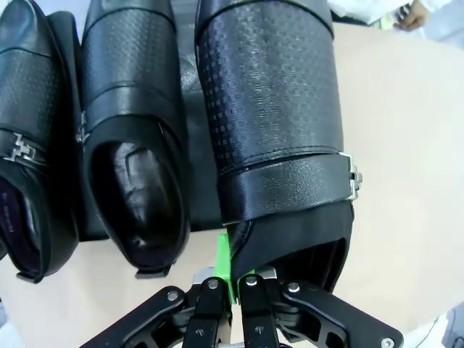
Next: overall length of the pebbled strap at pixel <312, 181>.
0.062 meters.
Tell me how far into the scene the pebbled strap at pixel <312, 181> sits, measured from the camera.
0.098 meters.
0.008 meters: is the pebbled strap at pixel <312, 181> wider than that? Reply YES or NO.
YES.
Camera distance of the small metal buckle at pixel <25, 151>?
0.160 meters.
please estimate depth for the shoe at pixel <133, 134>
0.150 meters.
